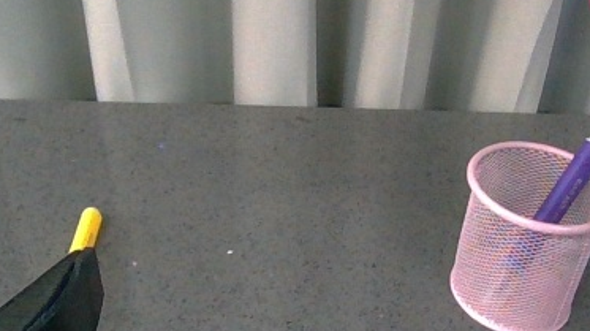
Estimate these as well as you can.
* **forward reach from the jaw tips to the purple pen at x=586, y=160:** 25 centimetres
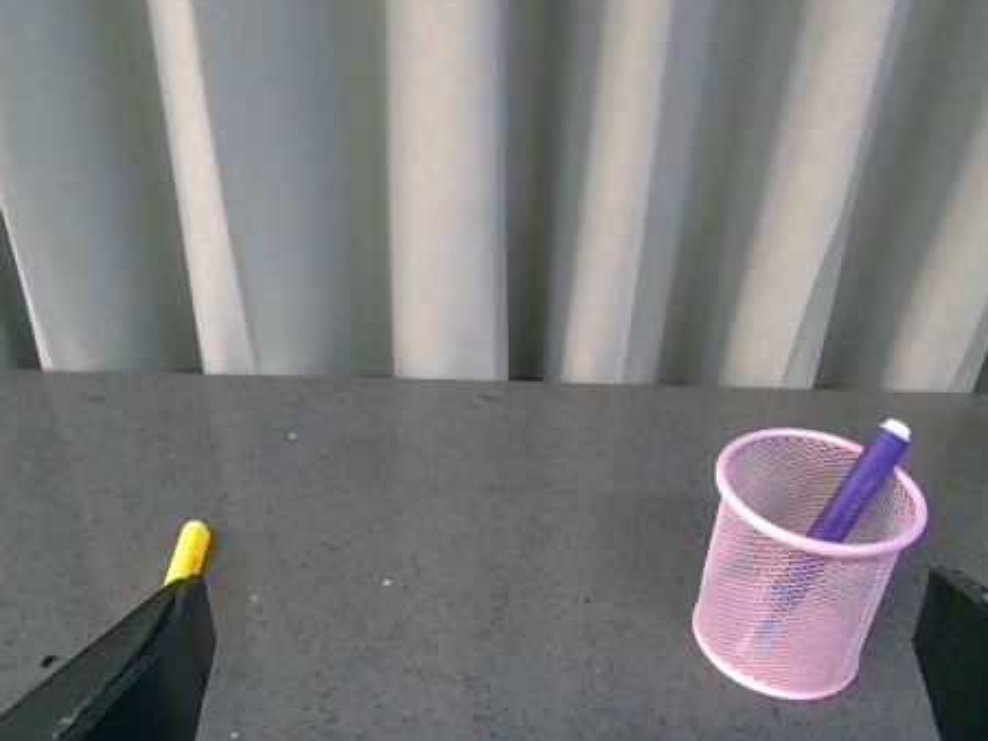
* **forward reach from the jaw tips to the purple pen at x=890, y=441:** 25 centimetres
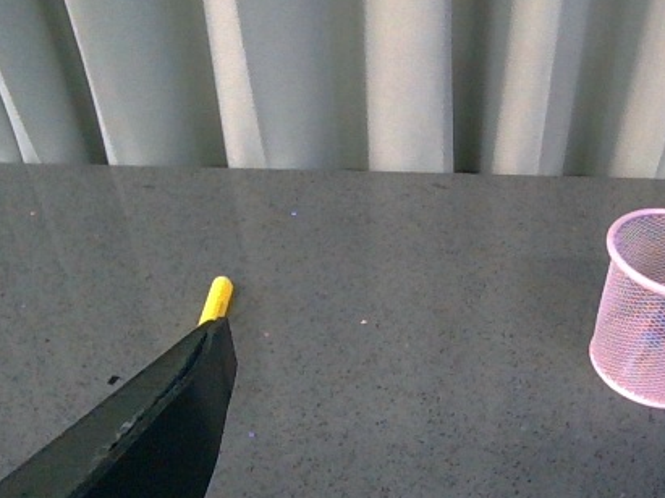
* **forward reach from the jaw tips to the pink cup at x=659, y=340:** 21 centimetres
